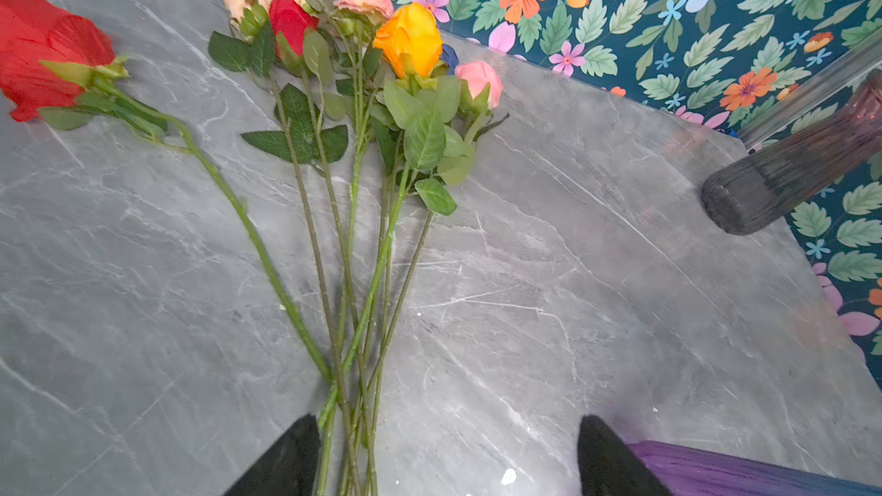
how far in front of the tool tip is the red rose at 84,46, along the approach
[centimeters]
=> Around 23.0 cm forward.
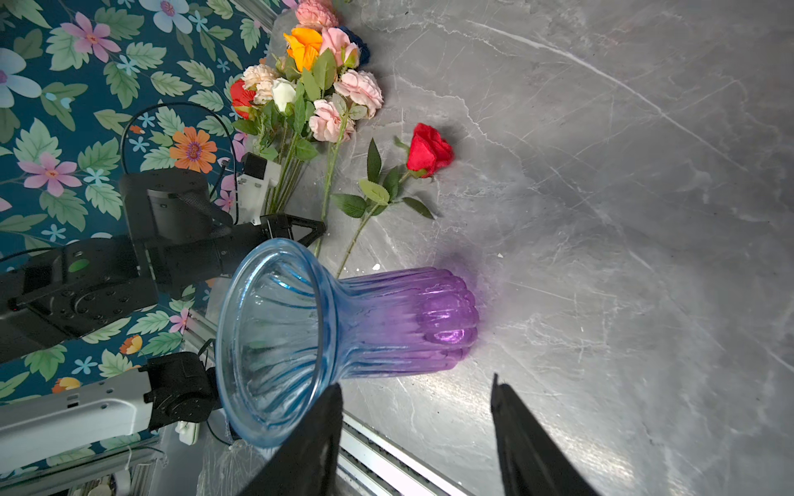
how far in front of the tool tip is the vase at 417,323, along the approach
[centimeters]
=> Around 10.6 cm forward.
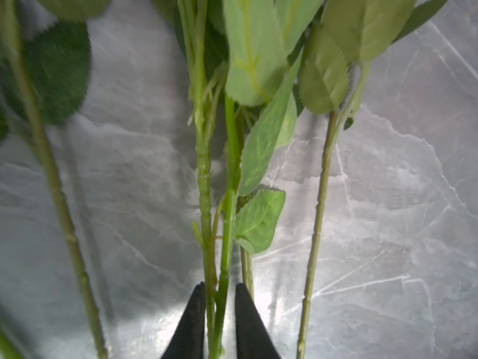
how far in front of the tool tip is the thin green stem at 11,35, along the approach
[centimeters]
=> Around 4.3 cm forward.
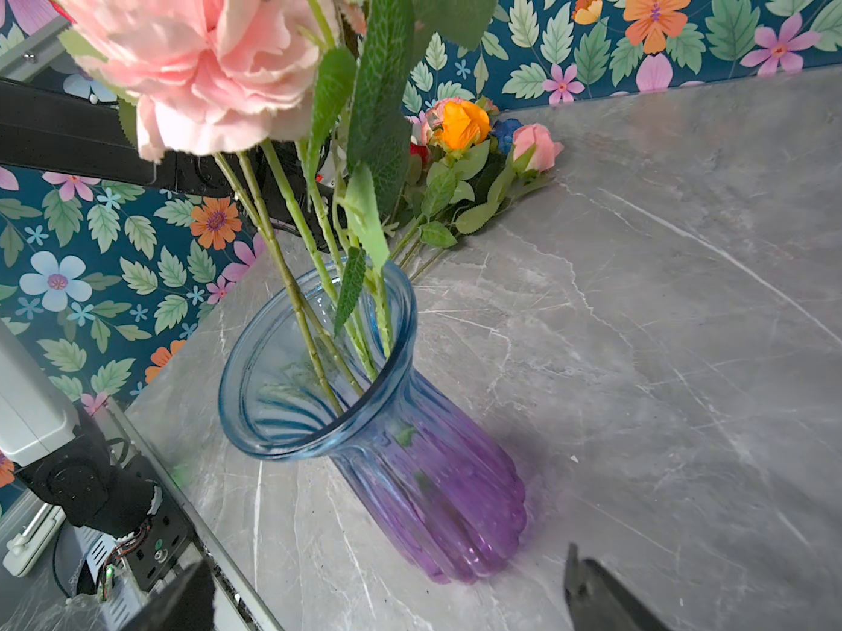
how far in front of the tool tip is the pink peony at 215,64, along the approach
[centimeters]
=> Around 6.5 cm forward.
